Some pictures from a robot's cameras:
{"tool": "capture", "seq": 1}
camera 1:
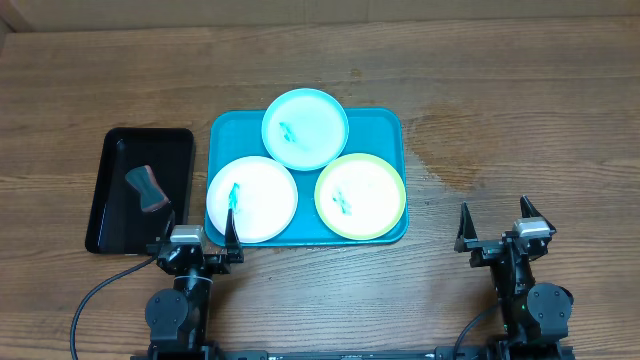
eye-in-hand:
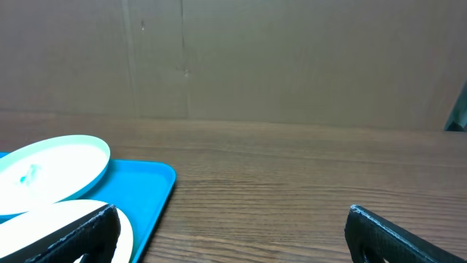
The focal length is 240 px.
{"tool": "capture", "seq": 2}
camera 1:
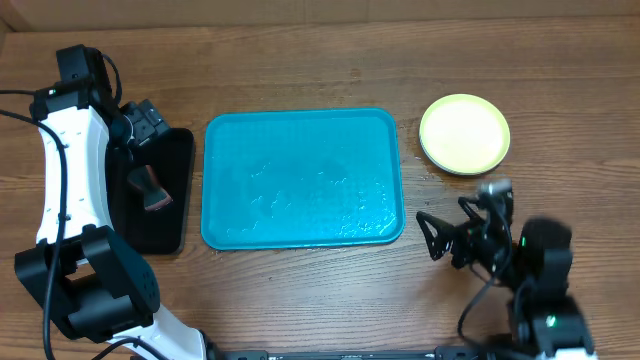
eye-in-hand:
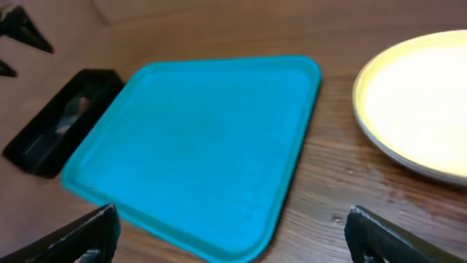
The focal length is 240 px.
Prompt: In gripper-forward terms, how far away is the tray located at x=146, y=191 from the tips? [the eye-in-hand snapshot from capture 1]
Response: 227 mm

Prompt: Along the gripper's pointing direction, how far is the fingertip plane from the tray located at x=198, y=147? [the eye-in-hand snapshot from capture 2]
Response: 238 mm

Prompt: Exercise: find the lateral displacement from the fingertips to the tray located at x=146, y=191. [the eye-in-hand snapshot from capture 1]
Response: 136 mm to the left

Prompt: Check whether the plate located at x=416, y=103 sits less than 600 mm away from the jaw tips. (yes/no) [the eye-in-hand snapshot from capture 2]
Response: yes

